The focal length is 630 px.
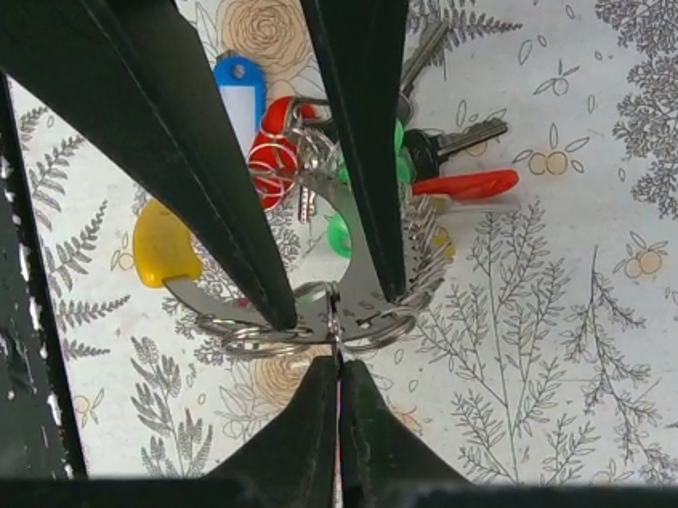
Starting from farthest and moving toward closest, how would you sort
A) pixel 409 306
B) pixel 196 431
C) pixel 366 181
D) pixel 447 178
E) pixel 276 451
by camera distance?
1. pixel 196 431
2. pixel 447 178
3. pixel 409 306
4. pixel 366 181
5. pixel 276 451

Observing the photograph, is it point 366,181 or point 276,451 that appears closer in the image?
point 276,451

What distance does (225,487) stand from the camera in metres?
0.033

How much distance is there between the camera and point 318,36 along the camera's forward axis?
0.095 meters

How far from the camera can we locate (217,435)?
0.291m

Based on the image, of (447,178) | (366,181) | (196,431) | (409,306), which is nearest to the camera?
(366,181)

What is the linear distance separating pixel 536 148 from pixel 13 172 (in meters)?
0.227

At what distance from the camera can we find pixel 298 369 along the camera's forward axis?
286mm

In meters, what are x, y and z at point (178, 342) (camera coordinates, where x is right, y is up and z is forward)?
(-0.073, -0.040, 0.286)

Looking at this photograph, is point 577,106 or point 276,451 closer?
point 276,451

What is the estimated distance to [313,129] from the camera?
0.266m

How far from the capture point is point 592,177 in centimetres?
26.9

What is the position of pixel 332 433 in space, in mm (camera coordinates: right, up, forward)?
(-1, -28, 95)

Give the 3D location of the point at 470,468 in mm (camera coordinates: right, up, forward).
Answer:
(62, -101, 289)

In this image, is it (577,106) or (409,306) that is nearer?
(409,306)

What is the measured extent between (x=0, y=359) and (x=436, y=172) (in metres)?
0.217

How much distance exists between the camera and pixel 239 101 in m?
0.269

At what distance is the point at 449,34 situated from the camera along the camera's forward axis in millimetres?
264

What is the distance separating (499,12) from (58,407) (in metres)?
0.264

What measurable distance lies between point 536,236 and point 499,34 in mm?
86

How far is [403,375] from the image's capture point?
0.284m

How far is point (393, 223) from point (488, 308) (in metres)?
0.168
